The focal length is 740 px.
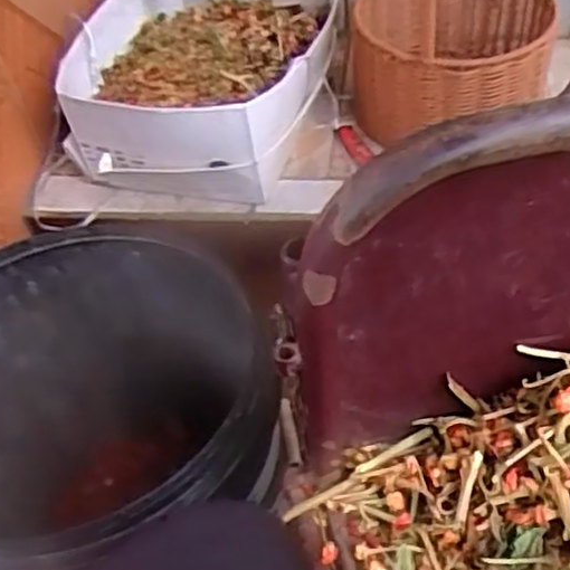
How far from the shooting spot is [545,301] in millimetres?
371

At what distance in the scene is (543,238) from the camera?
34.0 centimetres

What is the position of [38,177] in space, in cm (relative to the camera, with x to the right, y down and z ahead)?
(-25.1, -10.5, 85.1)

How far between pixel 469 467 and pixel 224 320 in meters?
0.375

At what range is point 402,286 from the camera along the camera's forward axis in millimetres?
344

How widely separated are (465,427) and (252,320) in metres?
0.338

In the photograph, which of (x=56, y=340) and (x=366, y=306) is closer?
(x=366, y=306)

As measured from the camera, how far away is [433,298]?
35.5cm

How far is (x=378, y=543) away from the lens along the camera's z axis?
1.277 feet

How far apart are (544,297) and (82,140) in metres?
0.569

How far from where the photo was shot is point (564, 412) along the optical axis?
0.362 metres

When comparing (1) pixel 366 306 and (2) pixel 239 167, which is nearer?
(1) pixel 366 306

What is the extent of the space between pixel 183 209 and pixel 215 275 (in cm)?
15.2

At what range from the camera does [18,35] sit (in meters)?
0.842

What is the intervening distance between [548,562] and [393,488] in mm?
94

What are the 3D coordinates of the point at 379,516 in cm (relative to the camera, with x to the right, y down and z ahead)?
(5.3, 13.0, 39.9)

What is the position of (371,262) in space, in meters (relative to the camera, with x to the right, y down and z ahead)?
(0.039, -0.009, 0.327)

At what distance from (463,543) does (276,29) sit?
65.8 cm

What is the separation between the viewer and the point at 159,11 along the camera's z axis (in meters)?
0.942

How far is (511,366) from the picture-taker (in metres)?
0.403
